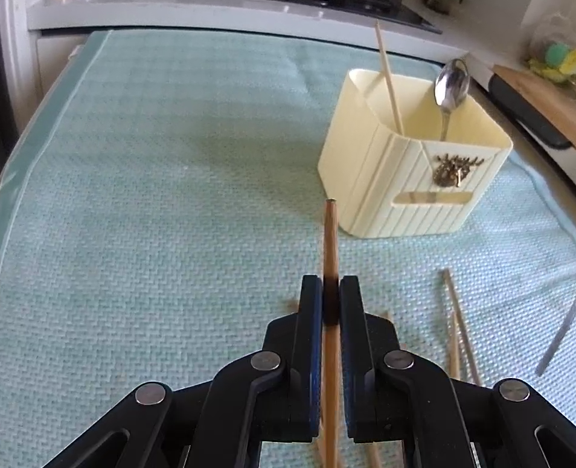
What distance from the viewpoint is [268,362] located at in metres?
0.078

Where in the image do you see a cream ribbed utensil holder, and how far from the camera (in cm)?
(412,179), 31.4 cm

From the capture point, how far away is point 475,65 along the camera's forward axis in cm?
75.0

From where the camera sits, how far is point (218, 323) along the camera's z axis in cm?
28.5

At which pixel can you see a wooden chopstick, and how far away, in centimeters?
(330, 240), 14.3 centimeters

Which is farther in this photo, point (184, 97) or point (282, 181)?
point (184, 97)

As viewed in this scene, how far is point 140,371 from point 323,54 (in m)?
0.649

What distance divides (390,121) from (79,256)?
353mm

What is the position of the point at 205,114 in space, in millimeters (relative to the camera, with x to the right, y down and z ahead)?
(-111, -154, 464)

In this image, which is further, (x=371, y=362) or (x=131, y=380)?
(x=131, y=380)

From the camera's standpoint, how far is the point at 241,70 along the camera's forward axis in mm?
564

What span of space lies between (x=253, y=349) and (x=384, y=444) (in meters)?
0.122

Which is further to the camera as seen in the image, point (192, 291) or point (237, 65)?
point (237, 65)

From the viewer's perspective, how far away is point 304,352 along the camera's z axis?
0.082 meters

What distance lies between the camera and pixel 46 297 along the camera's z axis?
0.262m

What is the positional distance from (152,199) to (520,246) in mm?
436

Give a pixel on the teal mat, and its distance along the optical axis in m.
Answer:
(149, 185), 0.363 m

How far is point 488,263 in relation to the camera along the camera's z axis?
1.234 feet

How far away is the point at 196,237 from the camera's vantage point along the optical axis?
0.336 metres

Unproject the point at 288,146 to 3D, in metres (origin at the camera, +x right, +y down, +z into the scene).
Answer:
(0.000, -0.107, 0.451)
